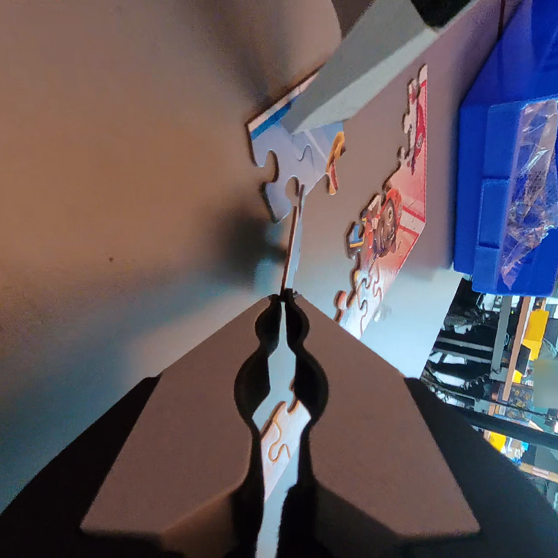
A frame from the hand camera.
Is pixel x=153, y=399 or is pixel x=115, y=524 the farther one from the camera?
Pixel x=153, y=399
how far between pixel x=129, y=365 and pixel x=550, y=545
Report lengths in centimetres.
11 cm
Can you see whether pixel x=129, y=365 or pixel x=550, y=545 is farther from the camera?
Pixel x=129, y=365
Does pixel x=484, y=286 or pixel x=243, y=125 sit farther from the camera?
Pixel x=484, y=286
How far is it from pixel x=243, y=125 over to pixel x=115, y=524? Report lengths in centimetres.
13 cm
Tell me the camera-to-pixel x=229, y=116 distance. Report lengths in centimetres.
14 cm
